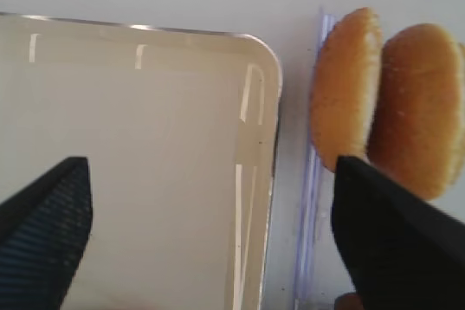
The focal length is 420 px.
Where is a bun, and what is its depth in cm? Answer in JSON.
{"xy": [344, 93], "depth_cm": 19.7}
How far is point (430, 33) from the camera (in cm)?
20.6
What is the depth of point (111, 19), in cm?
32.0
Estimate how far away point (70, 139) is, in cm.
32.1
